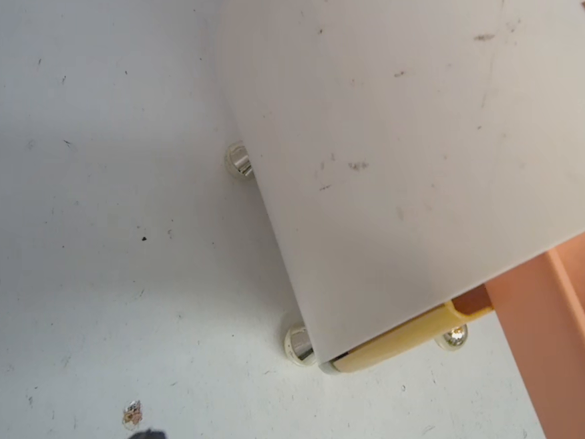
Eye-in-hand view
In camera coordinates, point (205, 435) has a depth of 26 cm.
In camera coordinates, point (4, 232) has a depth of 26 cm.
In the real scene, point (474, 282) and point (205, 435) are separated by 19 cm, point to point.
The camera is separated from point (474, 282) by 14 cm.
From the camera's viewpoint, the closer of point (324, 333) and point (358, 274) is point (358, 274).
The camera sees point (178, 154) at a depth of 31 cm.
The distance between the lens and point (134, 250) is 28 cm.
